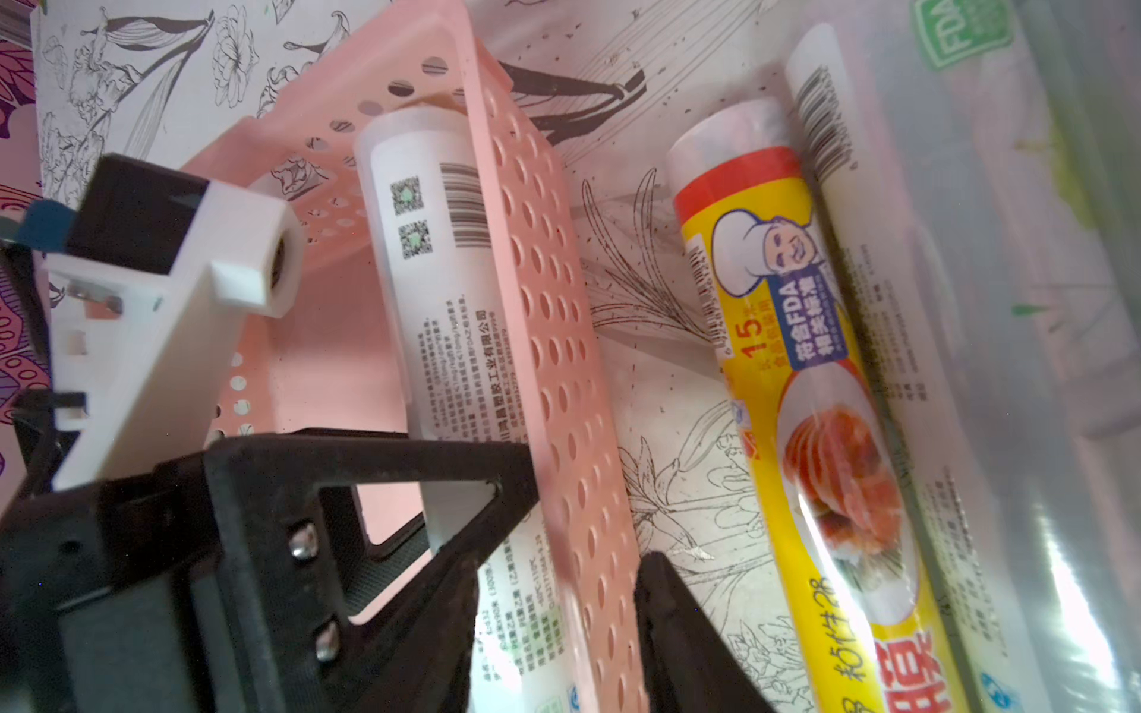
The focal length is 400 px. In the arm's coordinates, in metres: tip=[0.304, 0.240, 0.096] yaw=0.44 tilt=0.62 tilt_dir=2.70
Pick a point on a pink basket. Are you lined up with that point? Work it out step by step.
Pink basket: pixel (413, 57)
Spot straight below the gripper: (579, 558)
Error right in the image ≈ -0.051 m
Error up in the image ≈ 0.131 m
Image right, in the arm's axes = (cos(yaw), sin(yaw)) = (cos(0.44), sin(0.44)) = (0.905, 0.426)
Image up, in the arm's axes = (-sin(yaw), cos(yaw)) = (-0.426, 0.905)
Move = error right × image right + error up × image up = -0.051 × (0.905, 0.426) + 0.131 × (-0.426, 0.905) = (-0.102, 0.097) m
New position = tip + move = (0.304, 0.240) + (-0.102, 0.097) = (0.202, 0.337) m
Length of the move = √((-0.102)² + 0.097²) = 0.141 m
Lined up (within 0.02 m)? 0.141 ≥ 0.02, so no
